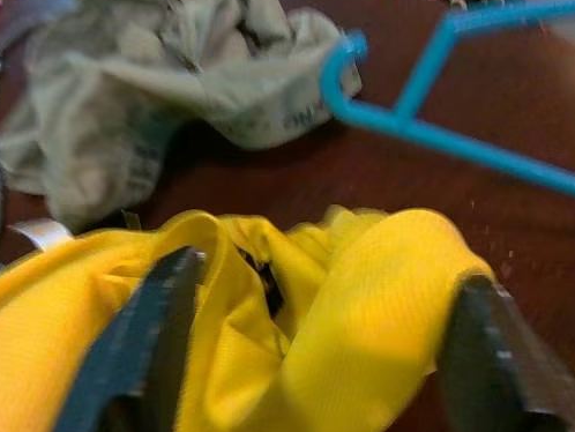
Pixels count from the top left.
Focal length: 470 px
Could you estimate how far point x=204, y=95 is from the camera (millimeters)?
203 millimeters

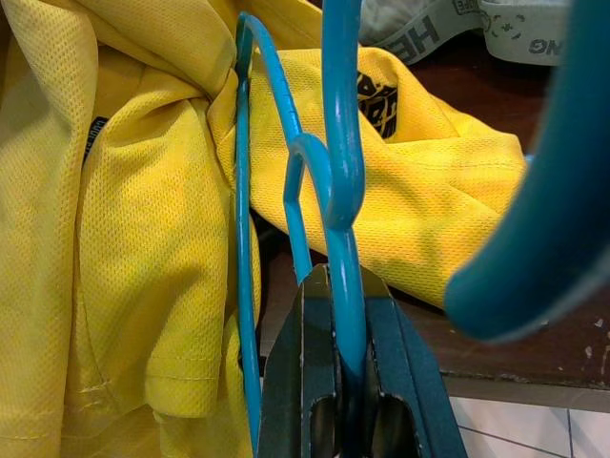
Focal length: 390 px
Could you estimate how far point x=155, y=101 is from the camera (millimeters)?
151 millimeters

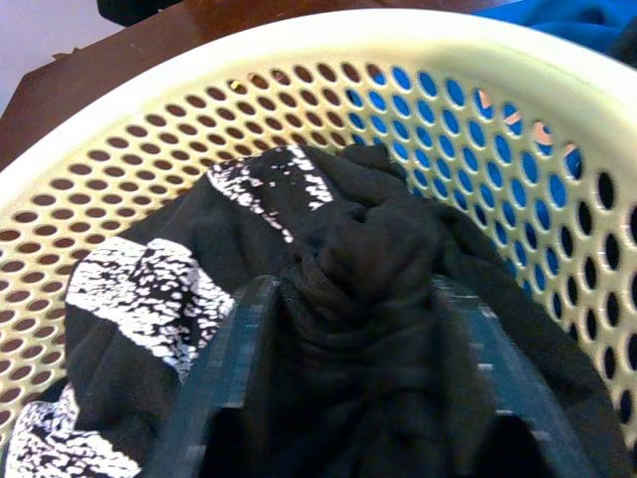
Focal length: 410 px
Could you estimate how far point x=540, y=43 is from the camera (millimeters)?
103 millimeters

